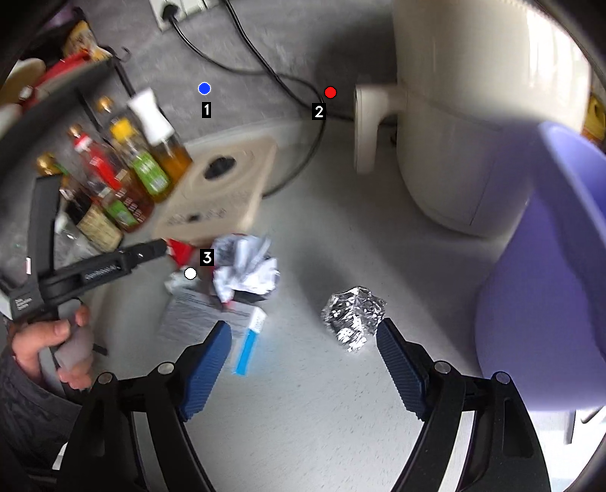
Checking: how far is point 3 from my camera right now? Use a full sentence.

The range from the camera to point 3 is 239 mm.

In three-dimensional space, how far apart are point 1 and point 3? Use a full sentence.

The distance separating point 1 and point 3 is roughly 320 mm.

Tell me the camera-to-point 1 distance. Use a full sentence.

Relative to the camera, point 1 sits at a depth of 297 mm.

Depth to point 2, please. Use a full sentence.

Point 2 lies at roughly 300 mm from the camera.

